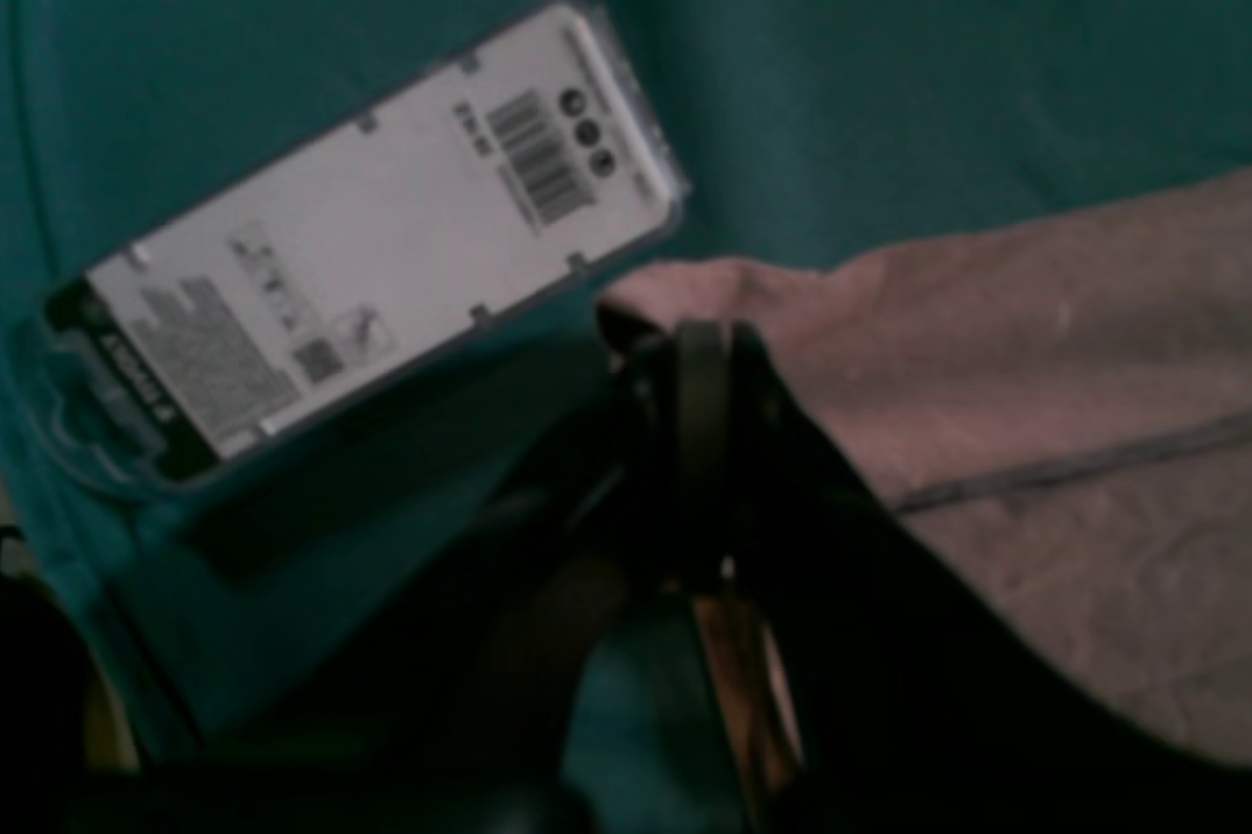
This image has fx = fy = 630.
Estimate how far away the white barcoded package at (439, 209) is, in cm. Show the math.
Actual size ≈ 12.9 cm
Edge pixels: (98, 398), (644, 97)
Size in pixels = √((644 − 98)² + (398 − 97)²) = 623 px
Distance from the camera = focal length × actual size / size in pixels = 630 × 12.9 / 623 = 13.0 cm
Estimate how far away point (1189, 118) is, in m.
0.139
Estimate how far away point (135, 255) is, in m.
0.123
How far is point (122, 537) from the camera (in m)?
0.146
